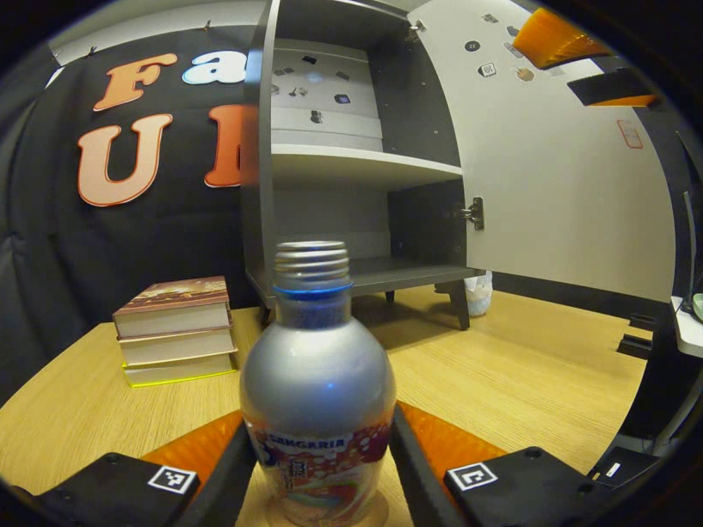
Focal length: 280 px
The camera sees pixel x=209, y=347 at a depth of 13.3 in.
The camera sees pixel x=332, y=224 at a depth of 23.8 in.
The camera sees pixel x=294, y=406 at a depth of 3.1 in.
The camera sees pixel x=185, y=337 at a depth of 12.4 in.
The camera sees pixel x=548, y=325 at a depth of 18.7 in.
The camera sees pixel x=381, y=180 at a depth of 19.4 in.
